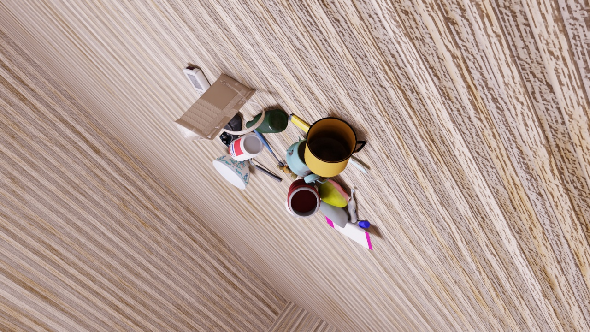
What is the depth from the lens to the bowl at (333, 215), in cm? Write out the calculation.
Opposite edges: (320, 203), (348, 221)
Physical span across the view ≈ 9.3 cm
Span in pixels = sqrt((348 - 320)^2 + (221 - 203)^2) = 33 px
Focal length ≈ 420 px
Distance = focal length * physical span / span in pixels = 420 * 9.3 / 33 = 118.4 cm
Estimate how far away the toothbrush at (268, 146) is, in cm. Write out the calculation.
Opposite edges: (254, 130), (283, 166)
Physical span across the view ≈ 13.1 cm
Span in pixels = sqrt((283 - 254)^2 + (166 - 130)^2) = 46 px
Distance = focal length * physical span / span in pixels = 420 * 13.1 / 46 = 119.6 cm
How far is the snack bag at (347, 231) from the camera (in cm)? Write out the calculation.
Opposite edges: (325, 216), (371, 244)
Physical span across the view ≈ 15.8 cm
Span in pixels = sqrt((371 - 325)^2 + (244 - 216)^2) = 54 px
Distance = focal length * physical span / span in pixels = 420 * 15.8 / 54 = 122.9 cm
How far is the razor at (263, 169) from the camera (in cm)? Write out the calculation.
Opposite edges: (249, 160), (281, 181)
Physical span across the view ≈ 12.6 cm
Span in pixels = sqrt((281 - 249)^2 + (181 - 160)^2) = 38 px
Distance = focal length * physical span / span in pixels = 420 * 12.6 / 38 = 139.3 cm
